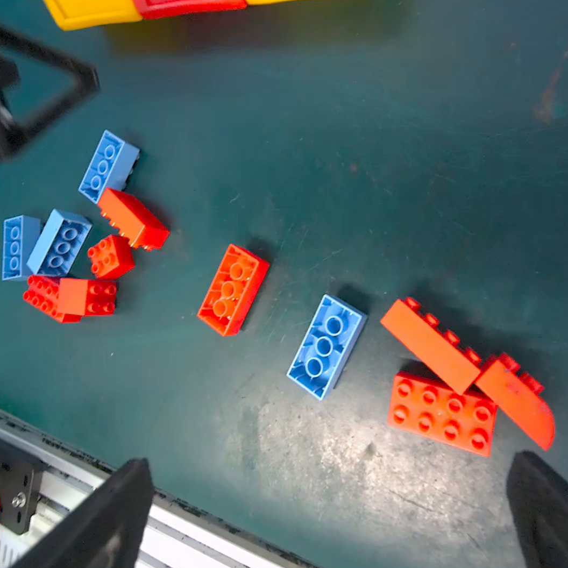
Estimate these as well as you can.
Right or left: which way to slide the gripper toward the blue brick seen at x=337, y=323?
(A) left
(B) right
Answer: B
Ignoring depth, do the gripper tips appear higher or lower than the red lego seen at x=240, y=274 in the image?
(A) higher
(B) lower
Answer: B
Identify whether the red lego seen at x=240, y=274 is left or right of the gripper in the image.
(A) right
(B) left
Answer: B
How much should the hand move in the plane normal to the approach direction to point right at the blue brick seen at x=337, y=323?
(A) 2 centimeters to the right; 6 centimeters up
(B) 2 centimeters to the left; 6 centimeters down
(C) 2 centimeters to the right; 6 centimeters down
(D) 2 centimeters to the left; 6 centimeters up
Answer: C
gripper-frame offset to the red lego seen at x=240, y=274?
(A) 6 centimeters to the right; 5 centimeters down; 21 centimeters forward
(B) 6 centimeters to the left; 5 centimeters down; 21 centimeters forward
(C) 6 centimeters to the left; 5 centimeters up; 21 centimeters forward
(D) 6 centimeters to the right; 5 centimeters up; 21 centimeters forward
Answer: B
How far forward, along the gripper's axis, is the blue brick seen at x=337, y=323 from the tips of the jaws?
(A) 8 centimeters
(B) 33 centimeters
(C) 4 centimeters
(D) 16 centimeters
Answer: D
